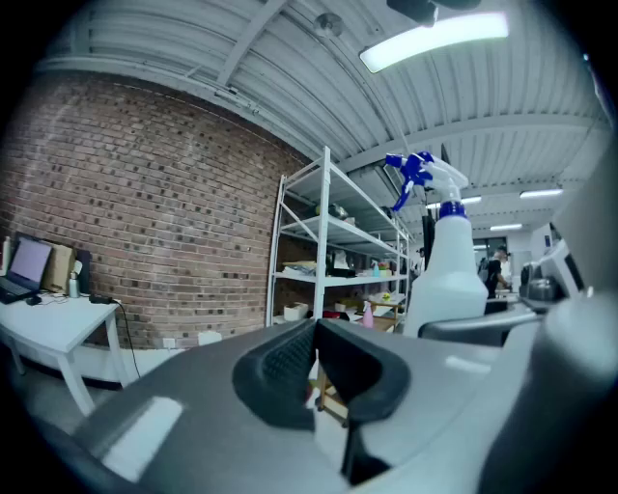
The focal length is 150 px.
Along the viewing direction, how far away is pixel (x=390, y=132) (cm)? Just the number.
159.2

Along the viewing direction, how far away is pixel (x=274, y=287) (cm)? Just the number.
128.2

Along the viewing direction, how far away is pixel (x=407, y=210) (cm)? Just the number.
333.0

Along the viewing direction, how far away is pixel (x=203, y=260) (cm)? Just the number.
91.7

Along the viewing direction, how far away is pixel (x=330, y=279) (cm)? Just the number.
89.9

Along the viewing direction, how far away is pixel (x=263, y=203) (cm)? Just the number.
128.0

